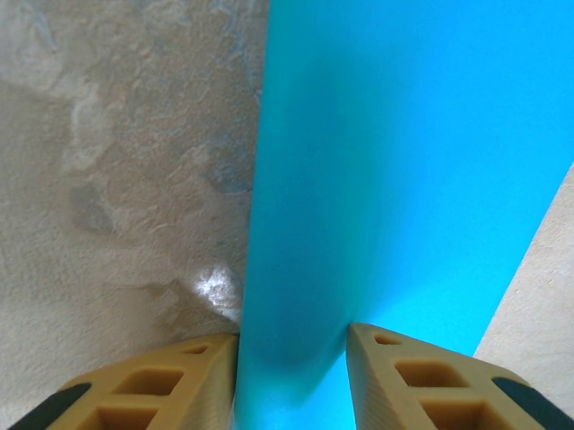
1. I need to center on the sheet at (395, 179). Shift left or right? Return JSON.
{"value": "right"}
